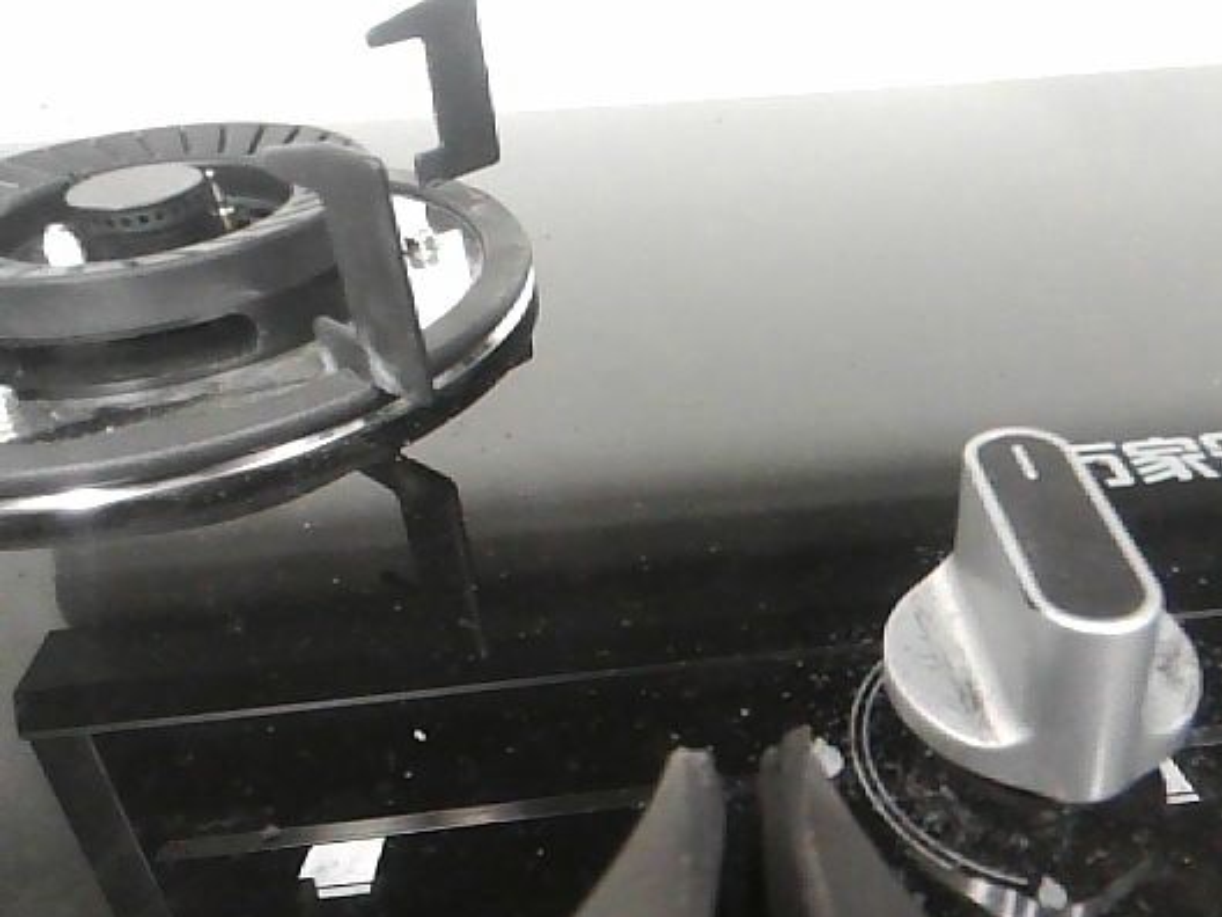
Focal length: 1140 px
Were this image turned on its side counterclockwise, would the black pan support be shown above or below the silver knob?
below
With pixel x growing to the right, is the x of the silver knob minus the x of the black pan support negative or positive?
positive
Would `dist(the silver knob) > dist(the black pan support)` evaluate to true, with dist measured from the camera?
no
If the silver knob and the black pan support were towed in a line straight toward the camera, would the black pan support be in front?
no
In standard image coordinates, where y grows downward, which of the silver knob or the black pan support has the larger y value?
the silver knob
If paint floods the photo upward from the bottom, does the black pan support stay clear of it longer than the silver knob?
yes
